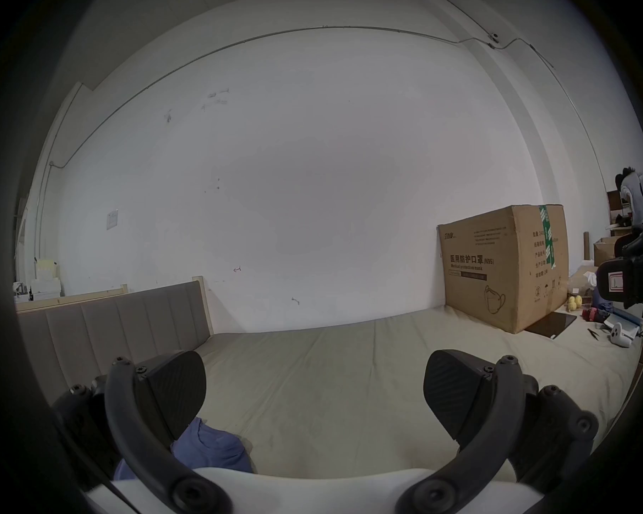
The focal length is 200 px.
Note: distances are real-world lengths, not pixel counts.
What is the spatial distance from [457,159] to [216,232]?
1.71 metres

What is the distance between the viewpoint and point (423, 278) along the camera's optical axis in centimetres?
112.3

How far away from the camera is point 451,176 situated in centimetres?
109.6

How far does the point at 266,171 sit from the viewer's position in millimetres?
1151

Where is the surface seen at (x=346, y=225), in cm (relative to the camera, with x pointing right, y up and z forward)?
(14.5, 18.3, 113.7)

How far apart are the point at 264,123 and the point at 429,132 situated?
114.6 cm

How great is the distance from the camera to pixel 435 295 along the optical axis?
1120 mm

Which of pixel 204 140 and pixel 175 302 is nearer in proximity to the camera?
pixel 175 302

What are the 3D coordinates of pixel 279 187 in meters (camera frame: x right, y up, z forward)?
(-0.251, 0.418, 1.149)

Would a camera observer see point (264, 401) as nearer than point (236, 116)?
Yes

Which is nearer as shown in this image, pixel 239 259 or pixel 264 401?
pixel 264 401

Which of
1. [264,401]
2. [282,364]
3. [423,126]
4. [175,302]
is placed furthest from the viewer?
[423,126]

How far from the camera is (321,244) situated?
1144 millimetres

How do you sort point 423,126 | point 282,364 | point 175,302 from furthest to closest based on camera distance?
point 423,126 → point 175,302 → point 282,364

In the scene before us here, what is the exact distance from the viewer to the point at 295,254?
1.15m

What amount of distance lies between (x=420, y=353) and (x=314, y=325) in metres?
0.65

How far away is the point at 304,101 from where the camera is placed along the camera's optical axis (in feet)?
3.73

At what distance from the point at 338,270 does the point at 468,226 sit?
741 mm

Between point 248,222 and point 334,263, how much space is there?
0.57m

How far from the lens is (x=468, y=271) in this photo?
0.86 meters

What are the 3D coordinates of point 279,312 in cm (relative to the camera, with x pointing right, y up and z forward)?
(-24.5, -33.0, 115.1)

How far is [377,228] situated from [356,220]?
132 mm

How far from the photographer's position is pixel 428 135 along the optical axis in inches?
43.14
